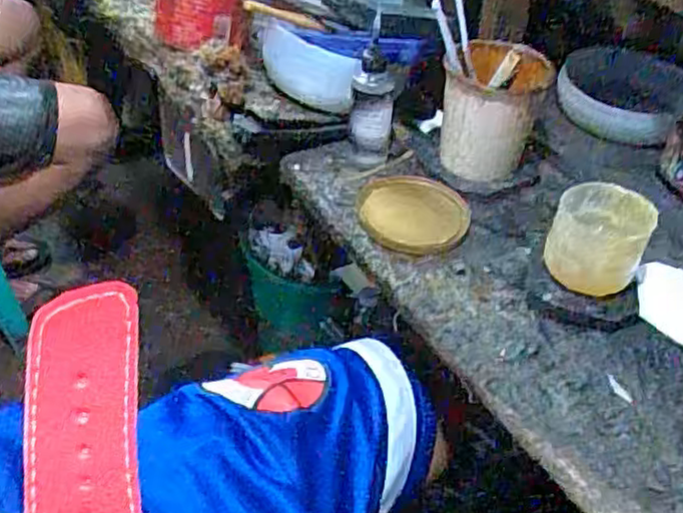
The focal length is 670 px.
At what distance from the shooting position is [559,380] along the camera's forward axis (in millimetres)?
458

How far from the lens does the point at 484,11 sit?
65.8cm

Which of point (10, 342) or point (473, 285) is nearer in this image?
point (473, 285)

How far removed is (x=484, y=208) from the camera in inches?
23.49

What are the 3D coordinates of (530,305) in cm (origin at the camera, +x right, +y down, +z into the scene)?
(14.2, 3.6, 50.0)

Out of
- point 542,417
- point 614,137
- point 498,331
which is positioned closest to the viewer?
point 542,417

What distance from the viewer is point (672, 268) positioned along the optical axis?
0.54m

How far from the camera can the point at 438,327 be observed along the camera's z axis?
0.50m

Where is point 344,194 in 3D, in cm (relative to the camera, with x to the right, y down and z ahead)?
(0.2, -5.6, 60.5)

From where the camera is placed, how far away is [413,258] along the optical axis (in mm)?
548

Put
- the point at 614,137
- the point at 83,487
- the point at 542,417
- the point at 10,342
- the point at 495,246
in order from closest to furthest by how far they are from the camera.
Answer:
the point at 83,487
the point at 542,417
the point at 495,246
the point at 614,137
the point at 10,342

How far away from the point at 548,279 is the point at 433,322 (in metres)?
0.10

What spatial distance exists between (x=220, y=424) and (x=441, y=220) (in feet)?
0.81

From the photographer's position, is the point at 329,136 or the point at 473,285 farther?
the point at 329,136

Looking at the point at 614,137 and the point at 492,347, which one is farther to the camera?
the point at 614,137

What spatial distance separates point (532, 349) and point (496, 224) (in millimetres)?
141

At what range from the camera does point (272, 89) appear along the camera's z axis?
66.3 centimetres

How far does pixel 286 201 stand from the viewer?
65.1cm

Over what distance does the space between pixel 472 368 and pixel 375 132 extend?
0.25 m

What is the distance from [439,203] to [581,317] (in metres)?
0.16

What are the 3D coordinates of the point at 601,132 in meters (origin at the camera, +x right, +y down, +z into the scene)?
(0.255, -0.121, 0.652)

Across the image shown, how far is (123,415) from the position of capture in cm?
18.5

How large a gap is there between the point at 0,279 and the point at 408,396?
0.80 m
